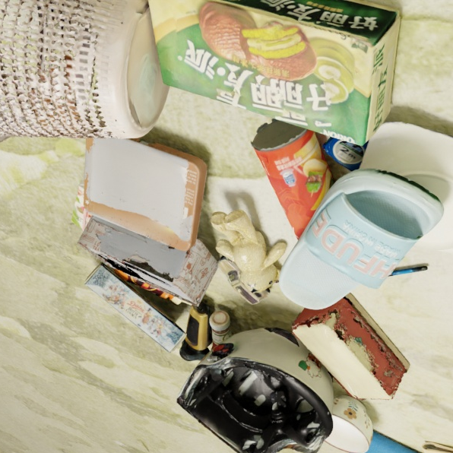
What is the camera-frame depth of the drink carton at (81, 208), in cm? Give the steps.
Edge pixels: (78, 185), (84, 228)
Real span across the line of sight: about 6.9 cm
Span in the image = sqrt((84 - 78)^2 + (228 - 185)^2) = 43 px
Focal length: about 700 px
Depth = focal length * real span / span in the image = 700 * 6.9 / 43 = 112.3 cm
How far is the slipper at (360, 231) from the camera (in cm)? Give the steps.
Edge pixels: (408, 179), (295, 303)
Real span across the line of sight: about 17.9 cm
Span in the image = sqrt((408 - 295)^2 + (303 - 179)^2) = 168 px
Depth = focal length * real span / span in the image = 700 * 17.9 / 168 = 74.6 cm
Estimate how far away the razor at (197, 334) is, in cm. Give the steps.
Edge pixels: (206, 302), (190, 360)
Real span across the line of sight: about 10.6 cm
Span in the image = sqrt((206 - 190)^2 + (360 - 302)^2) = 60 px
Depth = focal length * real span / span in the image = 700 * 10.6 / 60 = 123.7 cm
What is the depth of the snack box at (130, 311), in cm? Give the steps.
Edge pixels: (91, 271), (178, 344)
Real span across the line of sight: about 19.6 cm
Span in the image = sqrt((178 - 91)^2 + (344 - 271)^2) = 114 px
Depth = focal length * real span / span in the image = 700 * 19.6 / 114 = 120.4 cm
